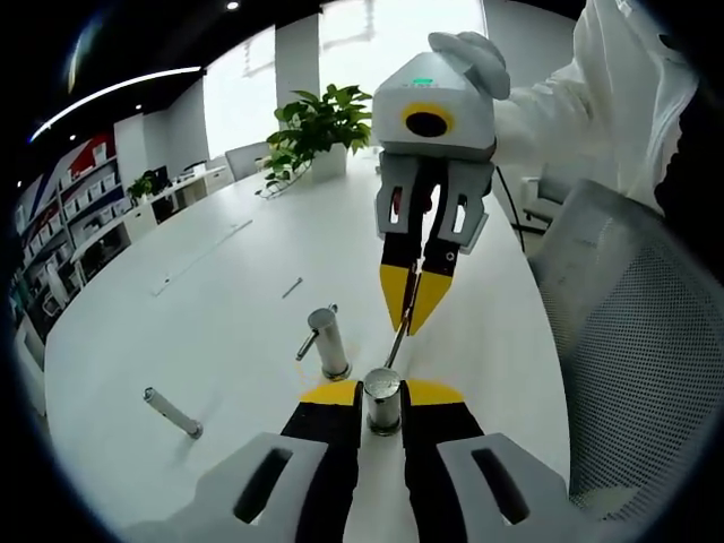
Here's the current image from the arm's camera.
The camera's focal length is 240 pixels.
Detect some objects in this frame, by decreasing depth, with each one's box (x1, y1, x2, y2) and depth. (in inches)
gray mesh chair: [523, 165, 575, 226]; 58.5 in
gray mesh chair: [225, 141, 270, 181]; 51.4 in
green potted plant: [264, 85, 371, 196]; 26.6 in
silver cylinder with handle: [296, 304, 352, 381]; 6.0 in

